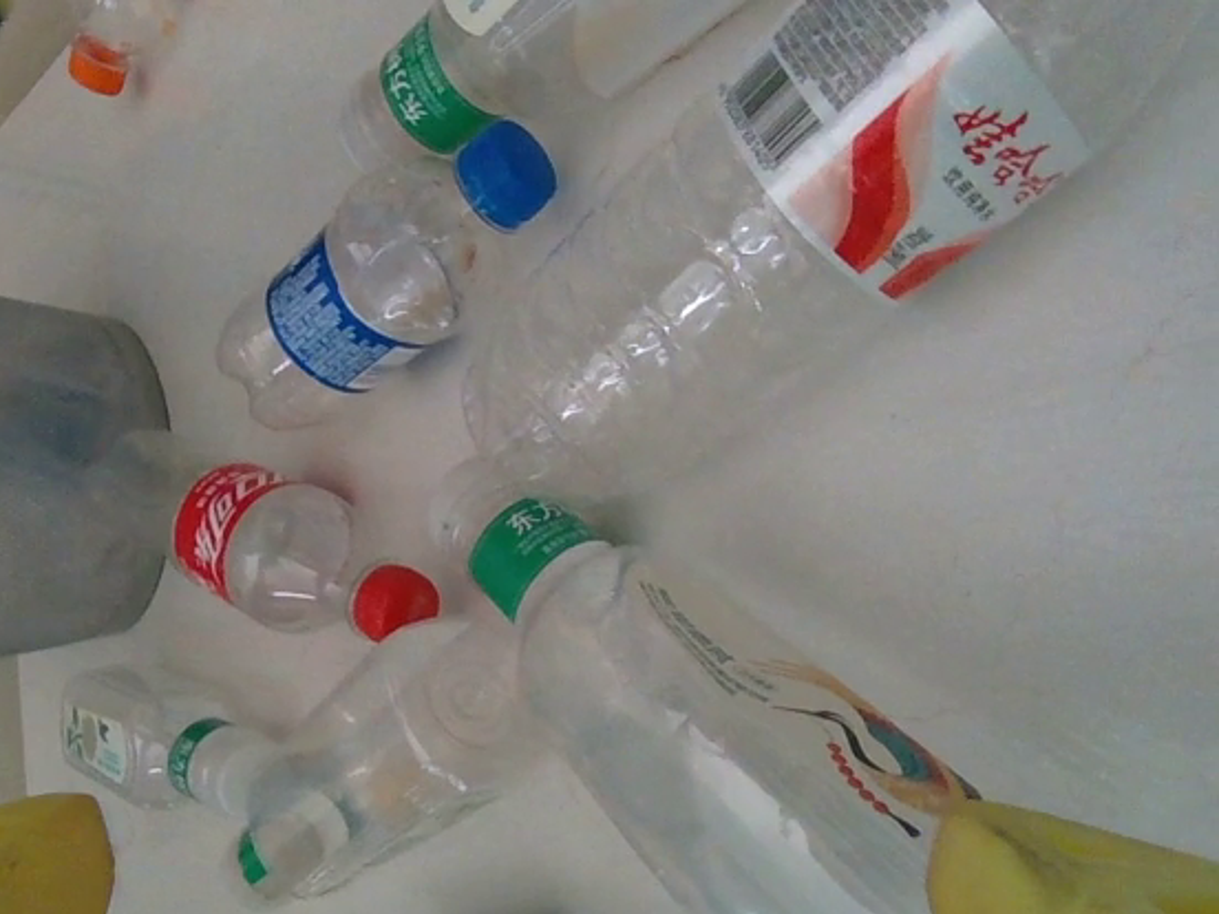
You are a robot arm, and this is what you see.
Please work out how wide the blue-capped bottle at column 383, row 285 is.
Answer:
5.7 centimetres.
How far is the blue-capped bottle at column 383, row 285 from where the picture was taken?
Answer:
29.7 centimetres.
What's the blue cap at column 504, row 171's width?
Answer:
3.0 centimetres.
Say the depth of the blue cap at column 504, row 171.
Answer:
27.2 centimetres.
